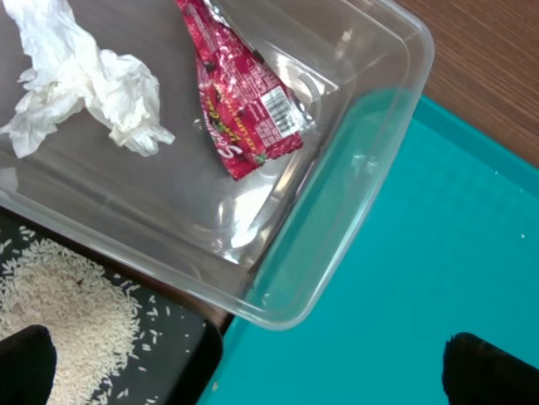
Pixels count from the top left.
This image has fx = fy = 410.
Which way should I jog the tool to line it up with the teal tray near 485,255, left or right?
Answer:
The answer is right.
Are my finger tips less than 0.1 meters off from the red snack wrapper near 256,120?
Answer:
no
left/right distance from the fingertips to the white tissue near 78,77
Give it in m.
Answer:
My estimate is 0.10 meters to the left.
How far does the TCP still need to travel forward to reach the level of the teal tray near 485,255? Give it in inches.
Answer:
Approximately 9 inches.
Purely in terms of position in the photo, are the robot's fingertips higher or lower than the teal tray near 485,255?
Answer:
The robot's fingertips are lower in the photo.
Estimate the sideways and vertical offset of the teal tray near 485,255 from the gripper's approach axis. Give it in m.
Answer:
The gripper should go 0.20 meters to the right and 0.12 meters down.
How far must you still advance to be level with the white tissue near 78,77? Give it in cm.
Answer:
Roughly 18 centimeters ahead of the tips.
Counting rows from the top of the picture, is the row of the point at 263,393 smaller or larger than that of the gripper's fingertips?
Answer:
The row number is larger for the point at 263,393.
